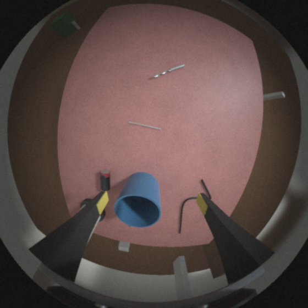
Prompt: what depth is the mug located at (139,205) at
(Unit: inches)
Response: 10.0 inches

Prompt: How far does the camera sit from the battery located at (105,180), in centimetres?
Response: 23.9 centimetres

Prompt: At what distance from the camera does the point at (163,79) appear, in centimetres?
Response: 20.9 centimetres

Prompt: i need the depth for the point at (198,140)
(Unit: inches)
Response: 9.5 inches

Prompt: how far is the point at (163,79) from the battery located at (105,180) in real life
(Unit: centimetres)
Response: 27.4 centimetres

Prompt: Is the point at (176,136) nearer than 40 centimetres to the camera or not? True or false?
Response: true

